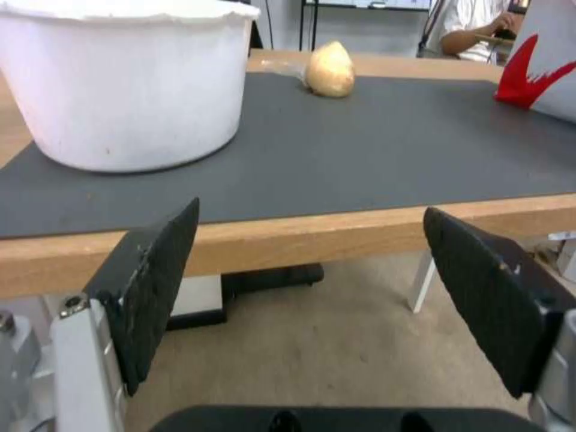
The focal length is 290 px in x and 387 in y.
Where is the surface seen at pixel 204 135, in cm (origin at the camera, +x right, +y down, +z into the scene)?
(-7.8, -5.8, 27.4)

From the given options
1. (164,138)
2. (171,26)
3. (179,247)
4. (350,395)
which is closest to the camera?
(179,247)

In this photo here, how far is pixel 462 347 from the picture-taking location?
1150mm

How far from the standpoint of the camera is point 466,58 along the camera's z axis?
71.10 inches

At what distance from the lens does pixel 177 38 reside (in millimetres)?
215

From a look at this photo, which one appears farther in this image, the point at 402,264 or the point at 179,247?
the point at 402,264

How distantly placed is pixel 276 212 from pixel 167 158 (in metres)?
0.108

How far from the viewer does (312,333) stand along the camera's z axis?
44.61 inches

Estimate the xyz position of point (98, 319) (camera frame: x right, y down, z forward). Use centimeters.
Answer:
(-4.8, 1.9, 7.3)

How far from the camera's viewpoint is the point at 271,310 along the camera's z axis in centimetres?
119.6

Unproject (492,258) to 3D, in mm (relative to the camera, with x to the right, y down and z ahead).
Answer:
(62, 9, 87)

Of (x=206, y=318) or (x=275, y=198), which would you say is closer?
(x=275, y=198)

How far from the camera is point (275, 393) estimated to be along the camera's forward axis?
0.965m

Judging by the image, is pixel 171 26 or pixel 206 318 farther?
pixel 206 318

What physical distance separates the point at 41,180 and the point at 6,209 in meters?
0.035

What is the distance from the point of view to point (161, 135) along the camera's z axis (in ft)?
0.804

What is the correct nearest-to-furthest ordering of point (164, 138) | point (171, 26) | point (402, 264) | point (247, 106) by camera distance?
point (171, 26) < point (164, 138) < point (247, 106) < point (402, 264)

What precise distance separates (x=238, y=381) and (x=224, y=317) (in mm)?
215

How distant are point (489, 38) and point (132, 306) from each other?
206.0cm

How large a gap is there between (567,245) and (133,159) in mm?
1926

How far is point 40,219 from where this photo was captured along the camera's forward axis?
0.203 meters

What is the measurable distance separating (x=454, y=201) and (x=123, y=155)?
0.956 feet

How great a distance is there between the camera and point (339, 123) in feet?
1.258
